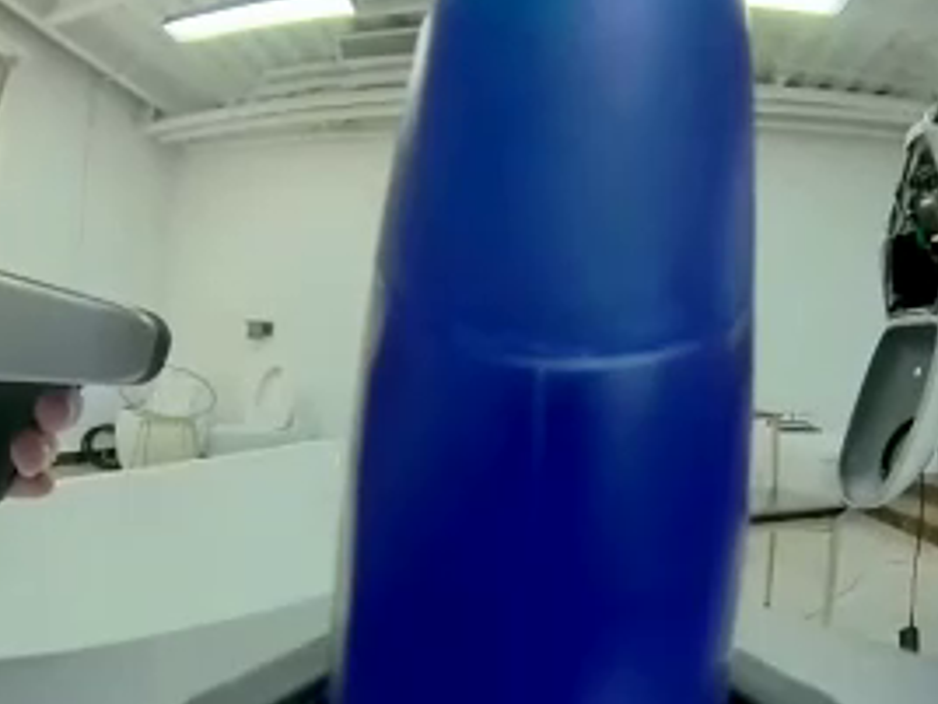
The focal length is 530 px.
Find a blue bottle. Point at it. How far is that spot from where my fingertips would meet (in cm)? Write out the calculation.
Where the fingertips would meet: pixel (499, 555), depth ≈ 10.7 cm
Blue bottle: pixel (551, 446), depth ≈ 10.4 cm
Ahead = object depth − fingertip depth = 10.4 − 10.7 = -0.3 cm
Right of the fingertips ≈ 1.1 cm
Down from the fingertips ≈ -2.5 cm
Distance = √(ahead² + right² + down²) = √((-0.3)² + 1.1² + (-2.5)²) = 2.7 cm
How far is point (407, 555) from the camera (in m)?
0.106
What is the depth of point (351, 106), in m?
3.181
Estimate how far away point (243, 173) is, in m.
3.663
